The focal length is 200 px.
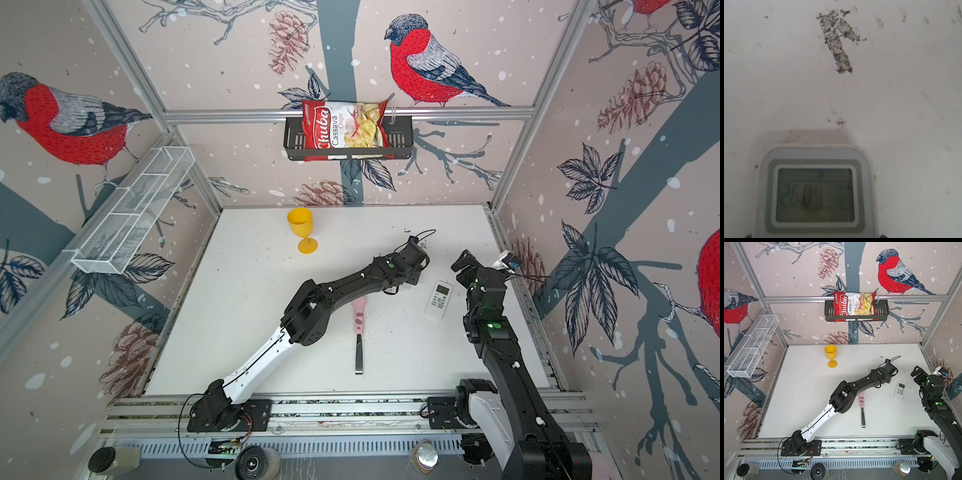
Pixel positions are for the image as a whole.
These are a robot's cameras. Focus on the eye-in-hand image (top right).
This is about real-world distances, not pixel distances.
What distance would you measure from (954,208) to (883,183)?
0.127ft

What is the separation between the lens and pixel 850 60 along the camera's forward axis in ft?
0.435

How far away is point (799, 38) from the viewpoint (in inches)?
5.19

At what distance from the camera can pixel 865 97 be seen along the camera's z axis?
0.126m

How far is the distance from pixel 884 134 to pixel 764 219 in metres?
0.076

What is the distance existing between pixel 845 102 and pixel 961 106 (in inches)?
2.83

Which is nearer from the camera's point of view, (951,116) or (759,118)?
(759,118)

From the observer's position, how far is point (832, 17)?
141mm

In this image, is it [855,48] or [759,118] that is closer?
[759,118]

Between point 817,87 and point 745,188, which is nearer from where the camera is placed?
point 745,188

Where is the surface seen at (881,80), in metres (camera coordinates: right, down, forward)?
(0.023, -0.022, 0.132)

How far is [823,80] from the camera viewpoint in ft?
0.411

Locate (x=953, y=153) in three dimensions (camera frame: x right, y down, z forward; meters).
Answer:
(0.062, 0.019, 0.124)

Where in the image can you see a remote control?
(814, 194)

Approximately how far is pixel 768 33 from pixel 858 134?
0.277 ft

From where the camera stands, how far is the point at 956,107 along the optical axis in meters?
0.134

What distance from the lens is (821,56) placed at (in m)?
0.130

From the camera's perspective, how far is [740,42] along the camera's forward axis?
0.124 m
